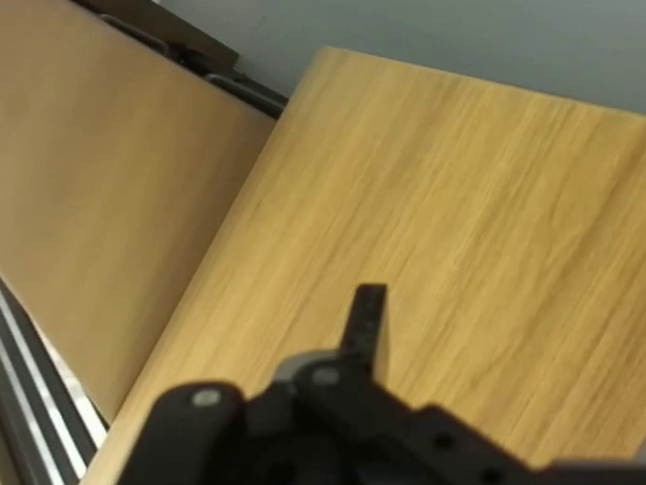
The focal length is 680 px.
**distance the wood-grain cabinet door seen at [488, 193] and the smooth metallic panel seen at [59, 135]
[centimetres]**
26.5

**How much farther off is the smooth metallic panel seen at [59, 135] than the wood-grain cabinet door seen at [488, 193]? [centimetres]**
9.4

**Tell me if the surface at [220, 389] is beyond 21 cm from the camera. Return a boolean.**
False

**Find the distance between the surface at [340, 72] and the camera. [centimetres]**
47.8

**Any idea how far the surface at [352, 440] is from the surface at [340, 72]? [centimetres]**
40.7

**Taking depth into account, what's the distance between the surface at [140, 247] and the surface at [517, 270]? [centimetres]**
27.7

